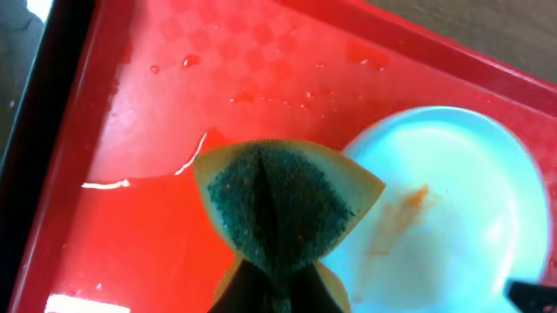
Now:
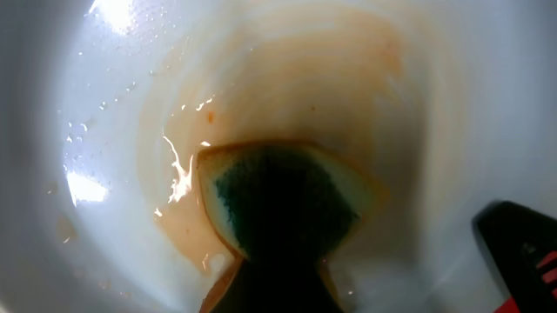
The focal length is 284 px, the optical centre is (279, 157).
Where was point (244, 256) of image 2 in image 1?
on the gripper
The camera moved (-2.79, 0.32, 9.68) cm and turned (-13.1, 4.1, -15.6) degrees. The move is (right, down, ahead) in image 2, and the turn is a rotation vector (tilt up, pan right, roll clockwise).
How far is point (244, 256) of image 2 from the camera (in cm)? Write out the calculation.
In image 1: it moves with the camera, so can't triangulate
Depth ≈ 7.8 cm
